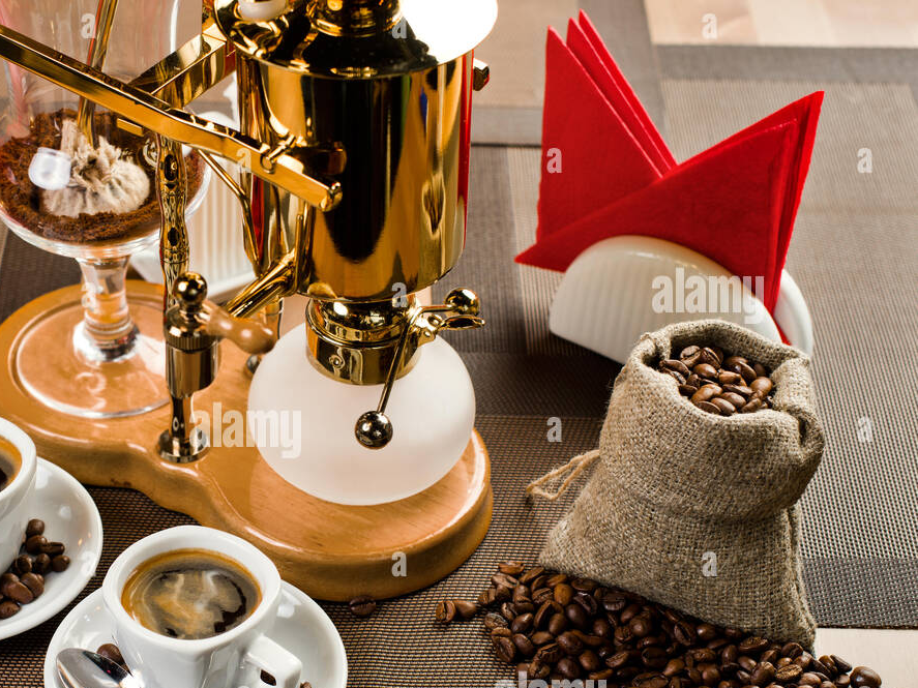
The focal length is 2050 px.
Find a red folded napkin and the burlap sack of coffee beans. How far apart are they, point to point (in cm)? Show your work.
Red folded napkin: at (650, 180), depth ≈ 95.0 cm
Burlap sack of coffee beans: at (699, 489), depth ≈ 81.3 cm
Offset in the image plane ≈ 14.3 cm
Depth offset = 95.0 - 81.3 = 13.7 cm
Straight-line distance = √(offset in the image plane² + depth offset²) = √(14.3² + 13.7²) = 19.8 cm
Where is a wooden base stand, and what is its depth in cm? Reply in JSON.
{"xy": [249, 484], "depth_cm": 90.1}
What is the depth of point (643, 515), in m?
0.838
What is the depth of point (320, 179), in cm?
77.3
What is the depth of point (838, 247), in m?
1.070
